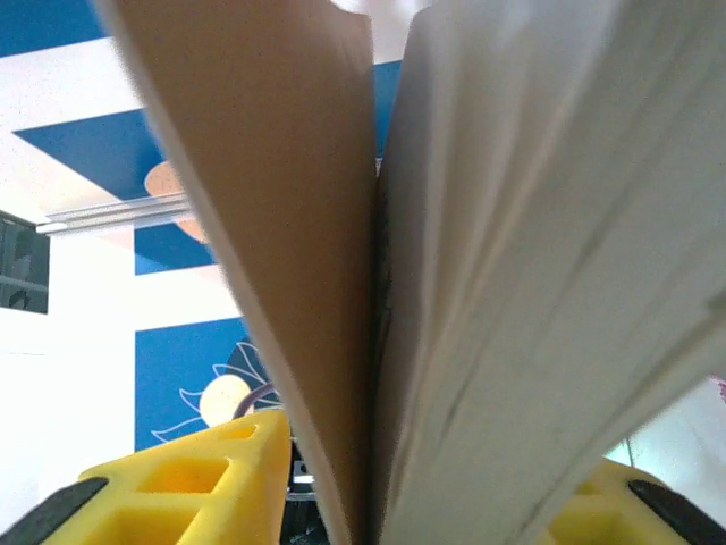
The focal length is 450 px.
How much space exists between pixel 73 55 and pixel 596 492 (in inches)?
24.71

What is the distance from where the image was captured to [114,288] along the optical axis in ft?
2.817

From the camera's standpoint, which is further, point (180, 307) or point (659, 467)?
point (180, 307)

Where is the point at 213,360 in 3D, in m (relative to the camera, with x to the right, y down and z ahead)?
(-0.262, 0.161, 0.798)

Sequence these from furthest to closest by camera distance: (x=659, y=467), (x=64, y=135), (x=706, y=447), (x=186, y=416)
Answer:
(x=186, y=416) > (x=64, y=135) > (x=659, y=467) > (x=706, y=447)

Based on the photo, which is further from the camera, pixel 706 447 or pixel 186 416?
pixel 186 416

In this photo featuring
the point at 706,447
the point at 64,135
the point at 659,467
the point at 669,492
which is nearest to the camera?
the point at 669,492

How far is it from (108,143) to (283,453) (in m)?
0.725

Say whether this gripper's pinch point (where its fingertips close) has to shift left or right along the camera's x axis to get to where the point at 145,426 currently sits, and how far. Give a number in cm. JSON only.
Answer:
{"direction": "left", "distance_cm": 37.8}

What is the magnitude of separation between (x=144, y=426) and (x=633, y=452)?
2.437 feet

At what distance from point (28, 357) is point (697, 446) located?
1.047 meters

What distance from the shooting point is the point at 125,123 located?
24.65 inches

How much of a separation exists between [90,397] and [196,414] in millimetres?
212

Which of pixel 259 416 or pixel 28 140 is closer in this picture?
pixel 259 416

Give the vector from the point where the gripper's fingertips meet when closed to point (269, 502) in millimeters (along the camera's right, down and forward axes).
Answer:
(-17, 6, -17)

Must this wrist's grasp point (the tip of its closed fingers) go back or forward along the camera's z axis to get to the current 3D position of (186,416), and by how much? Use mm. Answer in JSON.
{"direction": "forward", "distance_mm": 681}

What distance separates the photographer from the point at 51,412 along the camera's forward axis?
2.662 ft

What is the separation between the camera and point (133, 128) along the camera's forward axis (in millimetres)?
640

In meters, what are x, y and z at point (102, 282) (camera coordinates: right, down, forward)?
(-0.503, 0.022, 0.864)

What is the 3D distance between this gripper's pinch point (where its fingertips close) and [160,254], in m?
0.871

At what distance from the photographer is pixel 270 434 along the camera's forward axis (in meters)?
0.079

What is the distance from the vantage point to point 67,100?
56.7 centimetres

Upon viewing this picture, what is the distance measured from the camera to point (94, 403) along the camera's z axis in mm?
803

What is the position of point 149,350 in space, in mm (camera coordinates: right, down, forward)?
(-389, 147, 818)

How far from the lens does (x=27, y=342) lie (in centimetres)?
87.1

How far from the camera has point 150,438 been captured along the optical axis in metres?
0.770
